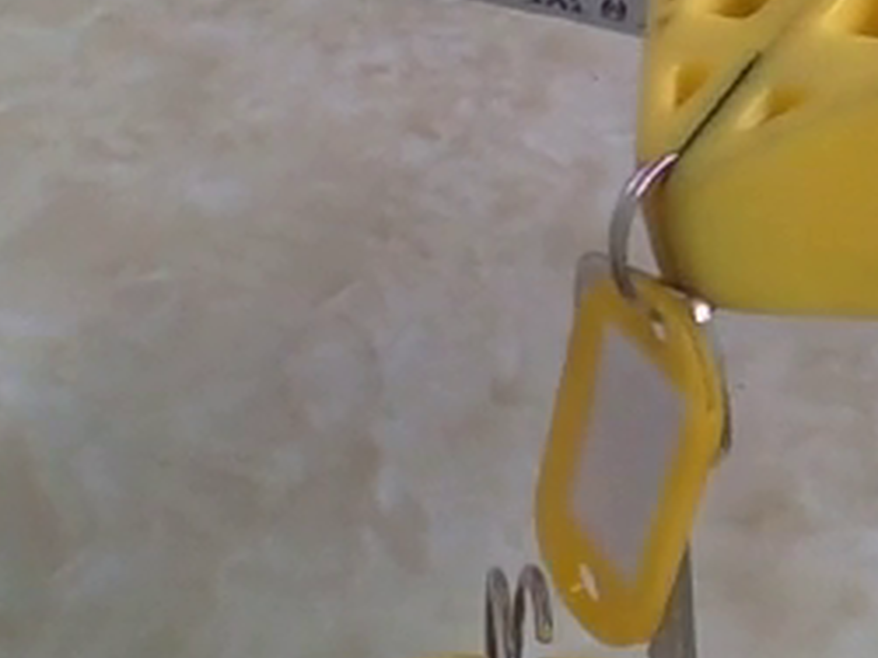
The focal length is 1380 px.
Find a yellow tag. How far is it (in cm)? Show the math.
Position in the image: (638, 432)
Endpoints: (597, 635), (666, 285)
Size in the image = √((666 − 597)² + (635 − 285)²) = 357 px
Real size ≈ 3.7 cm
Distance from the camera = focal length × real size ÷ size in the image = 1380 × 3.7 ÷ 357 = 14.3 cm
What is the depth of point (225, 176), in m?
0.499
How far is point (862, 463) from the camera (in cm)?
41.4
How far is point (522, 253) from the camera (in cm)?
48.1
